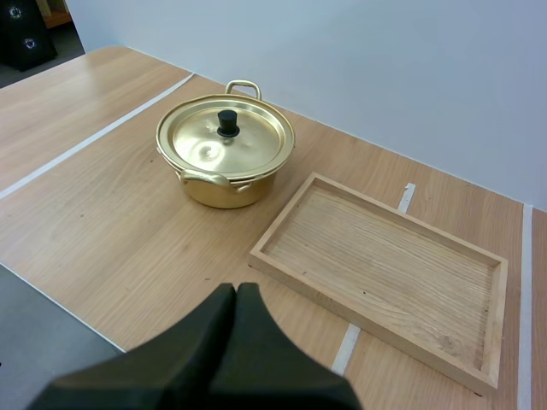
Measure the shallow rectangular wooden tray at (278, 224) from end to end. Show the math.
Actual span ≈ 25.9 cm
Opposite edges: (283, 209), (501, 332)
Span in pixels = √((501 − 283)² + (332 − 209)²) = 250 px
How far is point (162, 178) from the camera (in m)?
0.452
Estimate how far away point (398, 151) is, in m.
0.536
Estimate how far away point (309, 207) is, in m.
0.430
